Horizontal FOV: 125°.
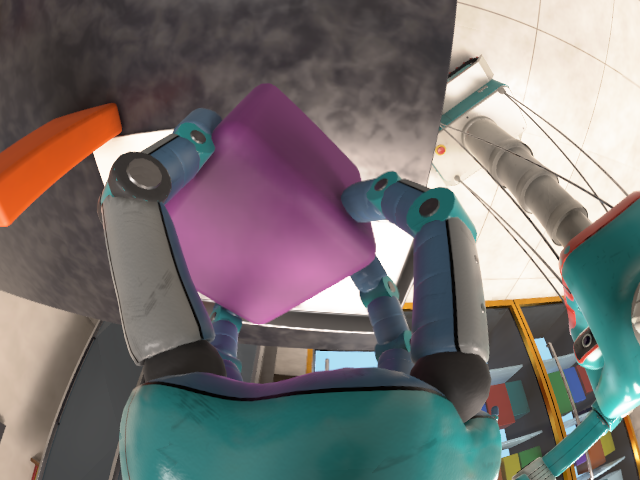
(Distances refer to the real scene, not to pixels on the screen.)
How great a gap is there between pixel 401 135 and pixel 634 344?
428mm

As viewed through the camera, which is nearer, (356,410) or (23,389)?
(356,410)

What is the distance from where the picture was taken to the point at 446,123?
3.349ft

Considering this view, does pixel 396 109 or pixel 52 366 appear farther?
pixel 52 366

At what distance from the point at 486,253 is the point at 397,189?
1.975 m

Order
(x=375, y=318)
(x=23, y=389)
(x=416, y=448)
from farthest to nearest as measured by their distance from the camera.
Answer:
1. (x=23, y=389)
2. (x=375, y=318)
3. (x=416, y=448)

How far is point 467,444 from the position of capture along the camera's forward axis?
0.033m

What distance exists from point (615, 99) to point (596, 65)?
28.9 centimetres

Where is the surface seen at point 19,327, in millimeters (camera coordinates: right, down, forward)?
(-2693, 784, 1542)

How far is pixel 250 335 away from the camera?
2.208 ft

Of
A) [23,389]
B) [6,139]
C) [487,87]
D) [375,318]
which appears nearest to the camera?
[375,318]

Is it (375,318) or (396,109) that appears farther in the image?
(396,109)

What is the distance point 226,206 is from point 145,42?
35.8 centimetres

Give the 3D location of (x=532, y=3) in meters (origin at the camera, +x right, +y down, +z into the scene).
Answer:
(0.972, -1.082, 0.768)

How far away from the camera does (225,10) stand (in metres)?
0.256

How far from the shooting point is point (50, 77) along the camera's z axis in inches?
10.83

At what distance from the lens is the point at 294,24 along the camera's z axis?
0.271 metres

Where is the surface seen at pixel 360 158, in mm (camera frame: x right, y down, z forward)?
(54, -109, 380)

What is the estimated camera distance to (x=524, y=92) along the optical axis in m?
1.064

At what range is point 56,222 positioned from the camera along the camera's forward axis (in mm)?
467

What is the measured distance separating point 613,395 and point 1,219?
0.800 m

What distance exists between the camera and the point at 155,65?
29.3cm

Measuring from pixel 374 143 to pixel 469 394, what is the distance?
1.190ft
